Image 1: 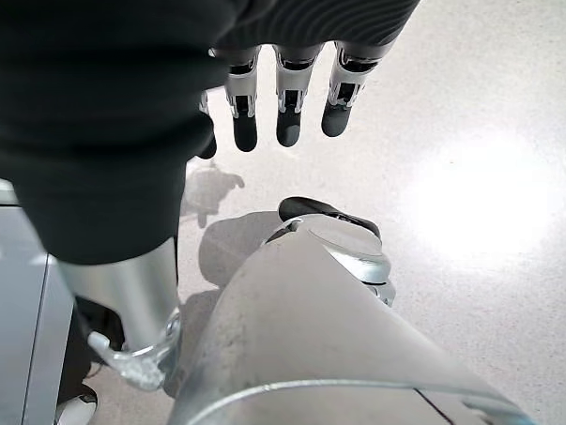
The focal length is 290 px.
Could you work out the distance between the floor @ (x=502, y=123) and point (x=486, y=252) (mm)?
230
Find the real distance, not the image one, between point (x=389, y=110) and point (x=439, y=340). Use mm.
446
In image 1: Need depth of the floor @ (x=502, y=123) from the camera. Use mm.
524
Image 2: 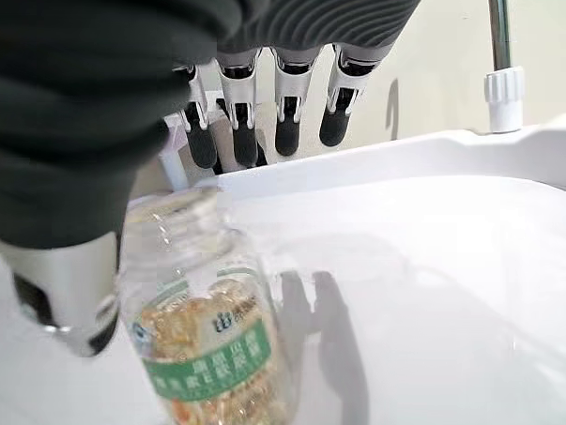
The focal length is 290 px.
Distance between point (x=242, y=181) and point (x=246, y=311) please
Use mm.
343
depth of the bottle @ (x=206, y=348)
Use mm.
76
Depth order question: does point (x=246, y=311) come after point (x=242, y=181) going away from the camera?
No.
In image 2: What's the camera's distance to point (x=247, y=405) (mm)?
95
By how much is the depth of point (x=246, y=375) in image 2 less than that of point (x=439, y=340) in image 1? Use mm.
472
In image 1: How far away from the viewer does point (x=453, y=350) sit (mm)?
554
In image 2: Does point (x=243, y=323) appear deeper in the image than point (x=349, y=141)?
No.
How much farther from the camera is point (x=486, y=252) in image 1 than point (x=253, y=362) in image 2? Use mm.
454
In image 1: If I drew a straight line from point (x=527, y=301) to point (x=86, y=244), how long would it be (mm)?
686
